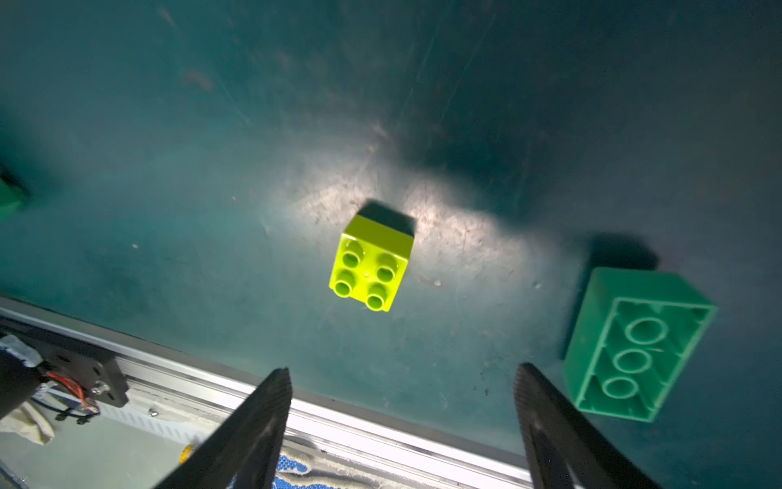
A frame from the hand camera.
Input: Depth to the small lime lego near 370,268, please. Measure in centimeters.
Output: Roughly 12.4 centimeters.
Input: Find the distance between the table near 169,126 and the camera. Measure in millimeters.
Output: 136 millimeters.
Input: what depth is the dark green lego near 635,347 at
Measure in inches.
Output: It's 4.4 inches away.
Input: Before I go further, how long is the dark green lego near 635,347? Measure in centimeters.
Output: Around 6.6 centimeters, longest side.
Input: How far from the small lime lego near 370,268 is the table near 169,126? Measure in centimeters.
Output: roughly 12.0 centimeters
